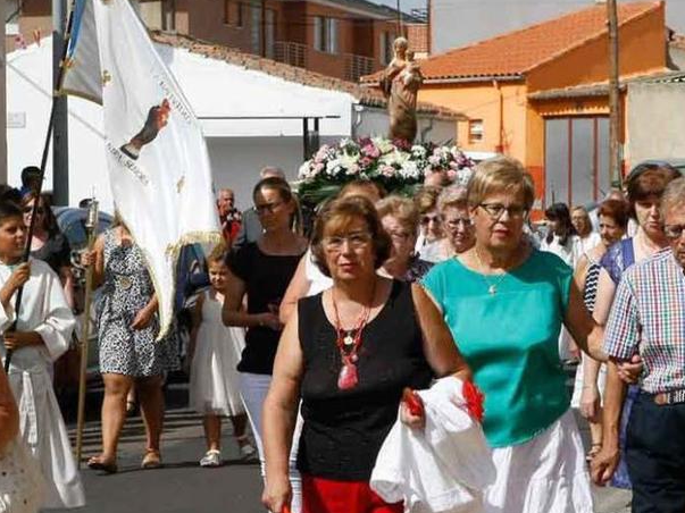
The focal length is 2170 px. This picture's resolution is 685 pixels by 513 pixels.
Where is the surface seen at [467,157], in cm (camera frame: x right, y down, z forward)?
(91, -72, 1576)

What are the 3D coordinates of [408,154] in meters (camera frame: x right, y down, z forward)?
(0.45, -0.70, 14.89)

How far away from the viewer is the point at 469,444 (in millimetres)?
6369

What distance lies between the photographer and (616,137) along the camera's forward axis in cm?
4531

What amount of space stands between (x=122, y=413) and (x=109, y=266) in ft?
3.26

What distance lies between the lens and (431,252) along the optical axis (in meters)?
10.9

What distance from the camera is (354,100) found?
45.6m

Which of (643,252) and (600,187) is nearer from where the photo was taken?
(643,252)

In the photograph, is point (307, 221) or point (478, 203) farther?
point (307, 221)

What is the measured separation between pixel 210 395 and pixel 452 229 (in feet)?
15.7

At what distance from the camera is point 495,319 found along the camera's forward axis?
24.4ft

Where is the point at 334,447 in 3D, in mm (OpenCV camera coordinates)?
(-24, 566, 6422)

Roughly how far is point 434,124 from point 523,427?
41250 mm

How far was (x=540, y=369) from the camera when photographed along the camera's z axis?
24.4 ft

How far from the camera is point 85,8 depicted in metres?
12.8

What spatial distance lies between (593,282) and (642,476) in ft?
7.89

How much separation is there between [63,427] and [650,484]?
3.88 metres

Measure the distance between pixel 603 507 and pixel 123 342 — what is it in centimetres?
347

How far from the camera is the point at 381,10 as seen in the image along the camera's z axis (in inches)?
2951

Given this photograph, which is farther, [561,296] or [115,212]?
[115,212]

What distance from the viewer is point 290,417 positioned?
21.4 ft

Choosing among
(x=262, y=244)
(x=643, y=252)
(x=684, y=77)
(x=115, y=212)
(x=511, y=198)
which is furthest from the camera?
(x=684, y=77)

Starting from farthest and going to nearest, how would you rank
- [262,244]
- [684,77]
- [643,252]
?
[684,77]
[262,244]
[643,252]
